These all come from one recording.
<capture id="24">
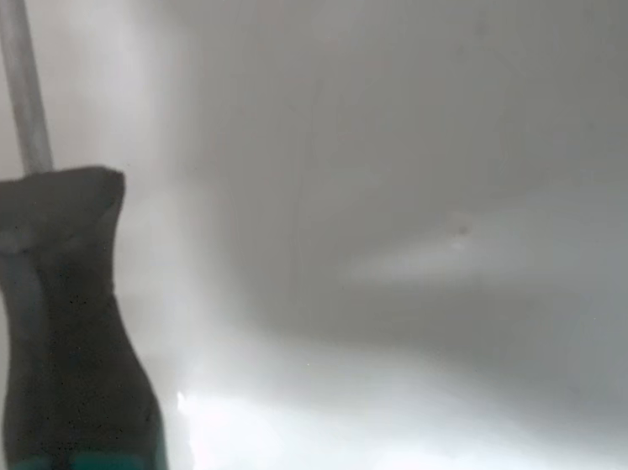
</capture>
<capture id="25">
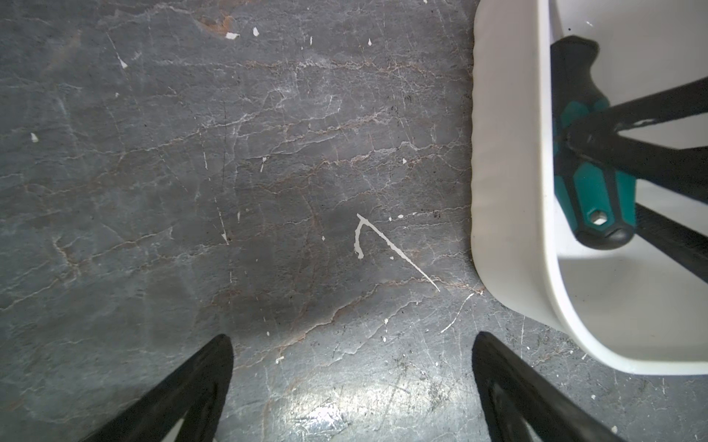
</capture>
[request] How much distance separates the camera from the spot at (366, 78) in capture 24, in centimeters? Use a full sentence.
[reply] Judging by eye, the spot at (366, 78) in capture 24 is 10.4 centimeters from the camera.
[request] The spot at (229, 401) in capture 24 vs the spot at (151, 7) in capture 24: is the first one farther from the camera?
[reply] Yes.
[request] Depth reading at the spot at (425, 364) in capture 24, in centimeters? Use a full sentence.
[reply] The distance from the camera to the spot at (425, 364) in capture 24 is 11.9 centimeters.
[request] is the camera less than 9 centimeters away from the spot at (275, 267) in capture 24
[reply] No.
